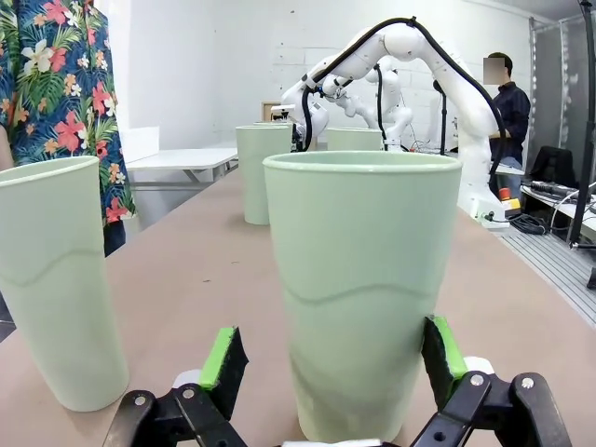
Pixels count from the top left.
the surface at (x=315, y=16) depth value - 320.1cm.
the surface at (x=121, y=309) camera distance - 30.8cm.
depth at the surface at (x=83, y=175) - 15.0cm.
proximity winner the surface at (x=562, y=173) vs the surface at (x=252, y=161) - The surface at (x=252, y=161).
measured distance the surface at (x=83, y=175) to the surface at (x=71, y=267) - 5.0cm.
